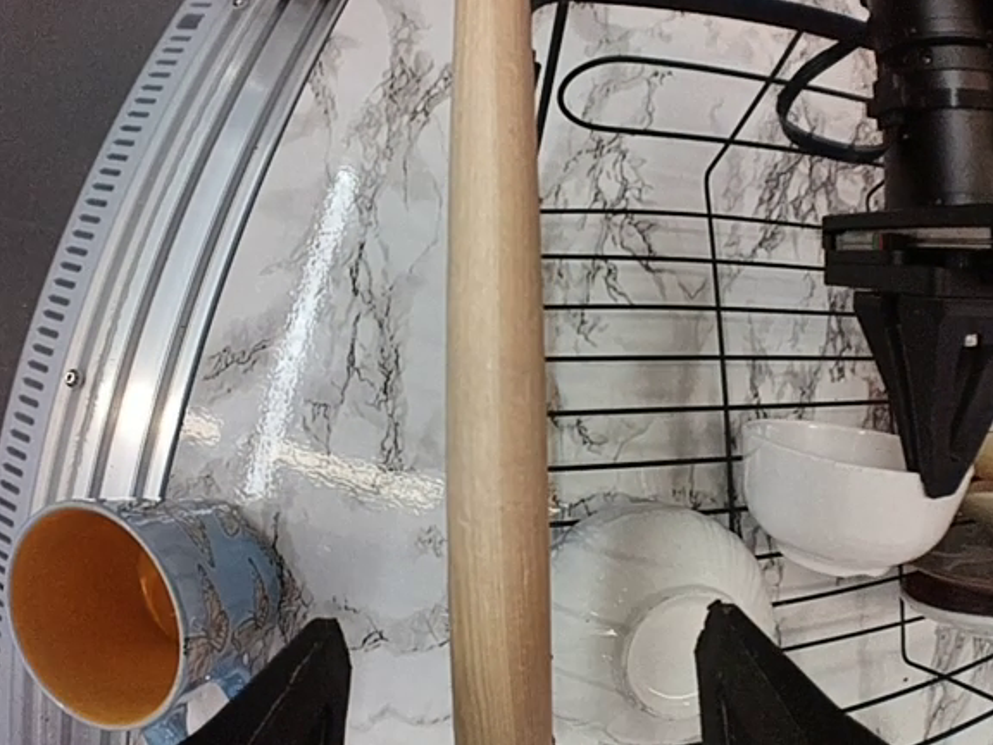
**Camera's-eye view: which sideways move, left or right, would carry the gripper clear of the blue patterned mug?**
right

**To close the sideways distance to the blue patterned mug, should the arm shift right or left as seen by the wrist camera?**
left

